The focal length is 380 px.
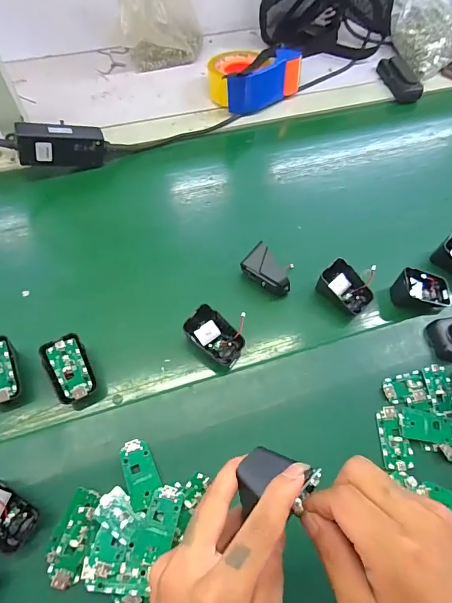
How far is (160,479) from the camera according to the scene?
0.377m

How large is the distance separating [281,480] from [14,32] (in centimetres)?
79.3

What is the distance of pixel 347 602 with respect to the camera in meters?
0.204

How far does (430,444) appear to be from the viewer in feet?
1.337

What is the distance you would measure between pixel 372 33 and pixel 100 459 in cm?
90.4

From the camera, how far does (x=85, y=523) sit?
35.4cm

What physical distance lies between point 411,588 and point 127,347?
36.51 inches

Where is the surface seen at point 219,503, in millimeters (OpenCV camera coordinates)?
(-4, 123, 229)

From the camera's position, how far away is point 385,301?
1.619ft

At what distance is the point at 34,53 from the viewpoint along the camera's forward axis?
0.673m

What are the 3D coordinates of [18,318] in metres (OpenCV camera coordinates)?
(-0.466, 0.038, 0.849)

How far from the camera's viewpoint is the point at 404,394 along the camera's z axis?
431mm

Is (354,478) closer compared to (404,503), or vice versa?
(404,503)

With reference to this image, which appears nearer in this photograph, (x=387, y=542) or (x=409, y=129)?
(x=387, y=542)

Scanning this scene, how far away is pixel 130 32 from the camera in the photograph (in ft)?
2.102

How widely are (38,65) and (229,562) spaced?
0.866 metres

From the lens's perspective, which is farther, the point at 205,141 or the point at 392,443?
the point at 205,141

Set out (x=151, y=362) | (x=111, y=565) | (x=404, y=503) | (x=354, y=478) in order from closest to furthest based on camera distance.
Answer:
1. (x=404, y=503)
2. (x=354, y=478)
3. (x=111, y=565)
4. (x=151, y=362)

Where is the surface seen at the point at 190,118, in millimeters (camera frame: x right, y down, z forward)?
(-61, -312, 645)

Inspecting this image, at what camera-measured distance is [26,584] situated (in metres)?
0.331

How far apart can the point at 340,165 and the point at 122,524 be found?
0.573 m

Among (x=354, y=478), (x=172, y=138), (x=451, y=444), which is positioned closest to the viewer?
(x=354, y=478)

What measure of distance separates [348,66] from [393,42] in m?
0.110
